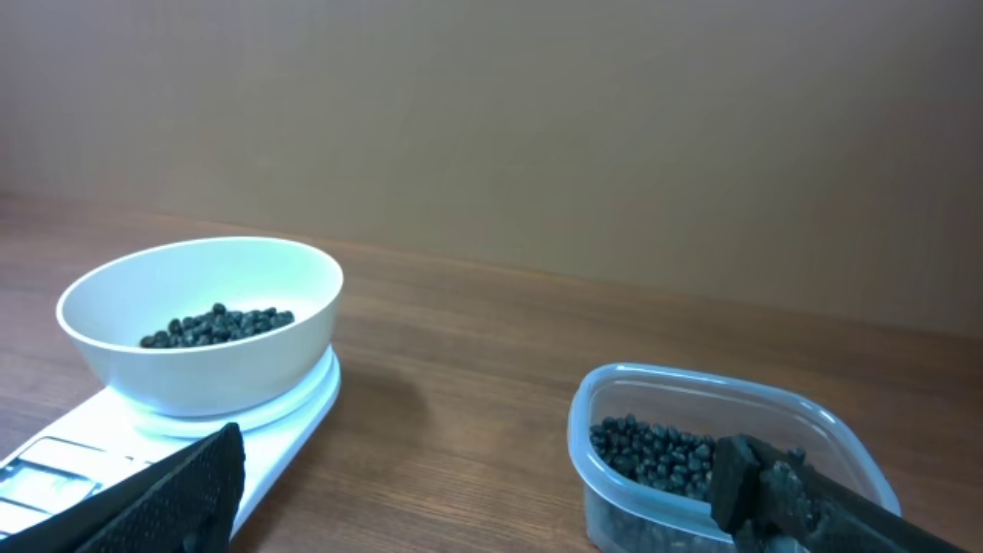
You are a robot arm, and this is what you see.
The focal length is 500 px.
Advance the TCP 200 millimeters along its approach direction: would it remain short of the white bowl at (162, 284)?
Yes
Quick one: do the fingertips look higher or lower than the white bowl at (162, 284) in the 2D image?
Lower
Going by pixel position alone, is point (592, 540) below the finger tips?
Yes
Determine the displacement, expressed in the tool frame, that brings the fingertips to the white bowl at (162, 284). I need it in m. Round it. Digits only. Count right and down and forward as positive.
-0.25, 0.09, 0.26
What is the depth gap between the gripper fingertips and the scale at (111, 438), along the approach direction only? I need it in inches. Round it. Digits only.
6
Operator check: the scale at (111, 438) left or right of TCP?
left
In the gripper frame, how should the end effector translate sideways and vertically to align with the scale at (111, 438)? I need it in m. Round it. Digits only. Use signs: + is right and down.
-0.23, 0.15
